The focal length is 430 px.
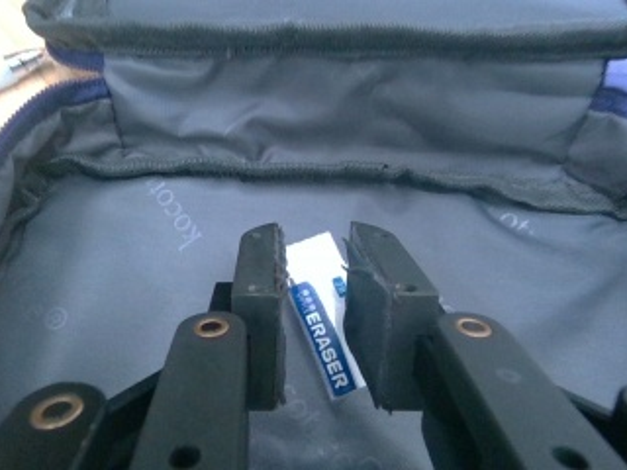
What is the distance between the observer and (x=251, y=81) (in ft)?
0.452

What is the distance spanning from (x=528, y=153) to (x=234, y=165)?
0.315ft

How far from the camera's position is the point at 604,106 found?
133 millimetres

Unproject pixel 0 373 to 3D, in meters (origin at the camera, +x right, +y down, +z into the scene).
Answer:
(-0.084, 0.037, 0.107)

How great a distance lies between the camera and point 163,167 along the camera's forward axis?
13.6 centimetres

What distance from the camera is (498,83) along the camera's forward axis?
0.435 ft

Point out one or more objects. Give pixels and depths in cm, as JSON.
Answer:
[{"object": "pencil case", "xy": [108, 294], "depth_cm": 12.0}, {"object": "white eraser", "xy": [318, 328], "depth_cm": 11.2}]

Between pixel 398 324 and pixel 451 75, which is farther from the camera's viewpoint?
pixel 451 75

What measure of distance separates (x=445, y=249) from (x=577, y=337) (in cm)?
4.1

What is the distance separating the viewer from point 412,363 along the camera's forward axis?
0.252ft

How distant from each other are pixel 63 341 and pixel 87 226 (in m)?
0.037

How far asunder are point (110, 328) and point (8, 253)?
41mm

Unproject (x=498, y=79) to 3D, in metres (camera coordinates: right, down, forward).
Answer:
(0.055, -0.047, 0.132)

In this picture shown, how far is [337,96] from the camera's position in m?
0.139

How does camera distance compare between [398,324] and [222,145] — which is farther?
[222,145]

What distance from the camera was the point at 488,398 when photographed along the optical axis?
57 mm

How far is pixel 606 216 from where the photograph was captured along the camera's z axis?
0.142m

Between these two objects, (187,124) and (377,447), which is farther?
(187,124)
